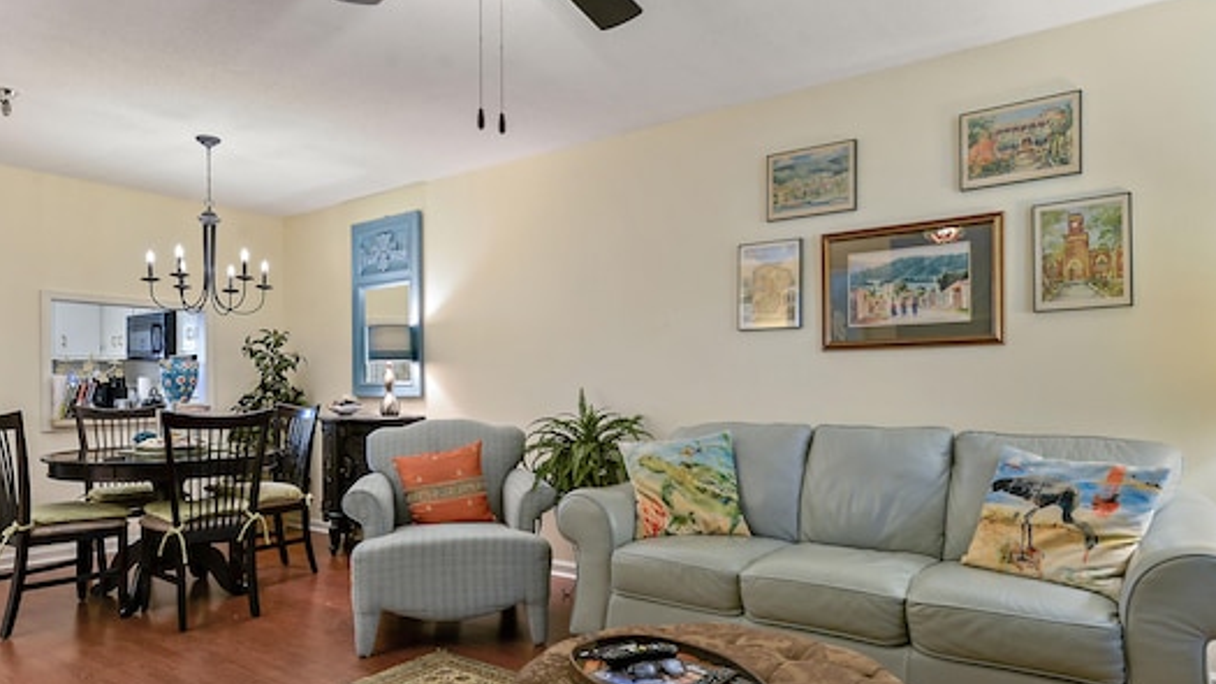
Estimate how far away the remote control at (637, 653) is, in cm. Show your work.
Edges: (598, 659), (673, 644)
Real size across the view ≈ 18.2 cm
Size in the image = √((673 − 598)² + (659 − 644)²) = 76 px
Focal length ≈ 760 px
Distance from the camera = focal length × real size / size in the image = 760 × 18.2 / 76 = 182.0 cm
